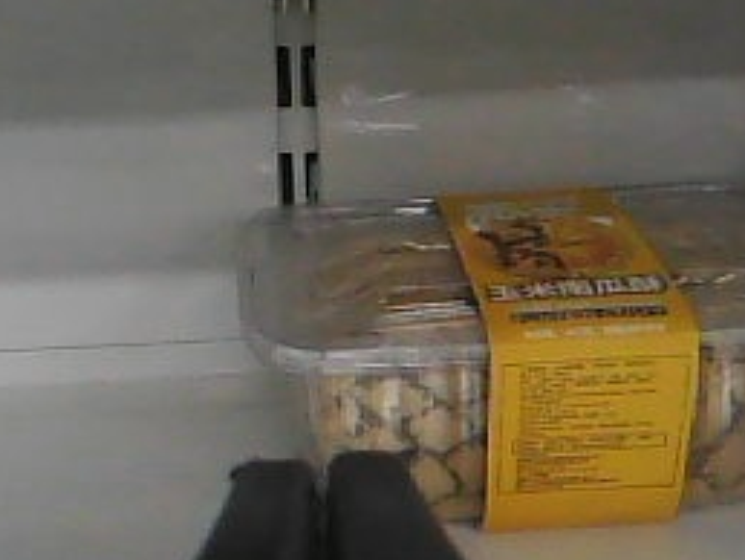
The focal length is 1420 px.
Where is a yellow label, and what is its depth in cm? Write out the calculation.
Pixel: (593, 336)
Edge pixels: (491, 366), (697, 338)
Apparent size = sqrt((697 - 491)^2 + (366 - 338)^2) = 208 px
True size ≈ 7.1 cm
Distance = focal length * true size / apparent size = 1420 * 7.1 / 208 = 48.5 cm
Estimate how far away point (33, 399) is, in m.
0.66
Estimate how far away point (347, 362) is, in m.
0.50
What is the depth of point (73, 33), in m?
0.61
